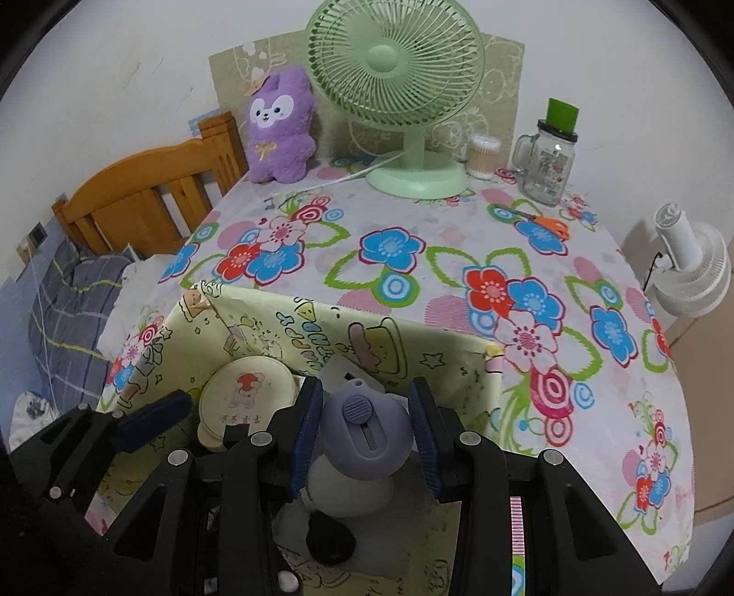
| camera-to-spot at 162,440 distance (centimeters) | 14.1 |
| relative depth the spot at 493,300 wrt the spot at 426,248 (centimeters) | -5.4 |
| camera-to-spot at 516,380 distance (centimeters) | 21.6 |
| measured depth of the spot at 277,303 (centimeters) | 15.6 |
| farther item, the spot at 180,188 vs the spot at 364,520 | spot at 180,188 |
